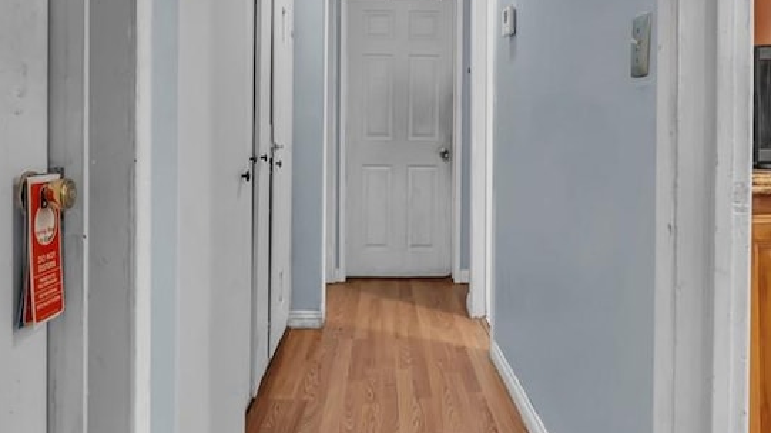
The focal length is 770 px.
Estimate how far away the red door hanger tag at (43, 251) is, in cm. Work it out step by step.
Opposite edges: (43, 174), (41, 325)
Physical size ≈ 21.4 cm
Size in pixels = √((43 - 41)² + (325 - 174)²) = 151 px
Depth = focal length × physical size / size in pixels = 770 × 21.4 / 151 = 109.1 cm
